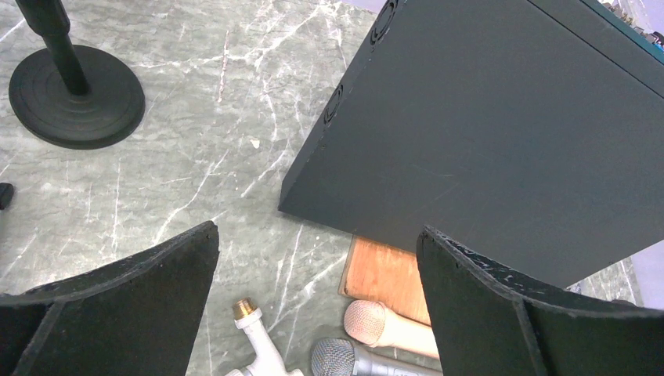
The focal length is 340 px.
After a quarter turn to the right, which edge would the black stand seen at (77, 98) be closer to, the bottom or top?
Top

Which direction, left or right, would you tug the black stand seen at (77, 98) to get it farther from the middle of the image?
Left

